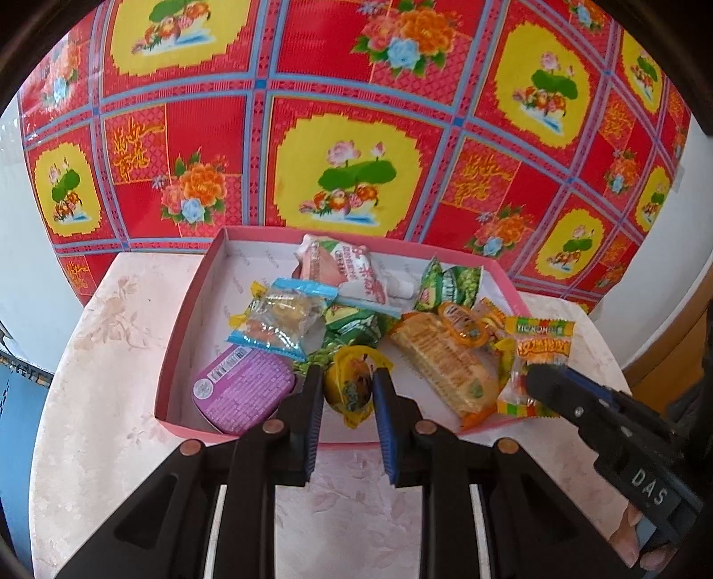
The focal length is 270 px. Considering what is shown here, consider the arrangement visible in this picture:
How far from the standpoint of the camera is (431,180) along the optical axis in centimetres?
20.3

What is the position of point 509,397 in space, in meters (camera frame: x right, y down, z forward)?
(0.092, 0.053, 0.126)

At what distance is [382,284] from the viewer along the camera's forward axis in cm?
22.2

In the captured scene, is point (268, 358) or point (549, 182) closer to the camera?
point (268, 358)

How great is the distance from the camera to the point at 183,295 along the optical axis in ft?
0.644

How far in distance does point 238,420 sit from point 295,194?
0.564 ft

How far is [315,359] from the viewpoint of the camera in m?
0.155

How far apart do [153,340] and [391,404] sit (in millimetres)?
173

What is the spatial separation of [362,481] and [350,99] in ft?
0.807

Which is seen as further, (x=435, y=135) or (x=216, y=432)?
(x=435, y=135)

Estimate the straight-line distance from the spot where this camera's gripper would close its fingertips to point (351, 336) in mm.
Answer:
29

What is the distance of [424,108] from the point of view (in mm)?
158

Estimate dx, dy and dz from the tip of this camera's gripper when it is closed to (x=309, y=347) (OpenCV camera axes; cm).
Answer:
(-2.0, -1.0, 2.4)

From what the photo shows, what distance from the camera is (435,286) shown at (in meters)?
0.224

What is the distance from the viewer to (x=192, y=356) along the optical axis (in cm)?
15.8

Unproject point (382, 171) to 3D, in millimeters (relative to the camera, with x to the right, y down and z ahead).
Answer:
(30, -105, 198)

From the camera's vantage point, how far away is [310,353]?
0.154 metres

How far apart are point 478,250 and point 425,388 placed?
16.5cm

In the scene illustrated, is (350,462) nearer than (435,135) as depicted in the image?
Yes

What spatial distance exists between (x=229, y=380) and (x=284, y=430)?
0.080m

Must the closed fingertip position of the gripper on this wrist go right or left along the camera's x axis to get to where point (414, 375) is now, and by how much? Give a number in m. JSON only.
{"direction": "right", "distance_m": 0.051}

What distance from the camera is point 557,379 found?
0.102 m

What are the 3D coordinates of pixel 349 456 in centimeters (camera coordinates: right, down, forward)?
(0.3, 8.9, 14.1)

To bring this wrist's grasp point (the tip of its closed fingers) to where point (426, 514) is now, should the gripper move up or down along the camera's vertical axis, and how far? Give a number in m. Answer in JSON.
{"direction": "down", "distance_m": 0.017}

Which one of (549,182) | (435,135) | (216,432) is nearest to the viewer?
(216,432)

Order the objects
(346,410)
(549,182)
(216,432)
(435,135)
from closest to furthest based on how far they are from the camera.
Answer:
(346,410) < (216,432) < (435,135) < (549,182)

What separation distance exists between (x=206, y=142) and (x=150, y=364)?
0.168 metres
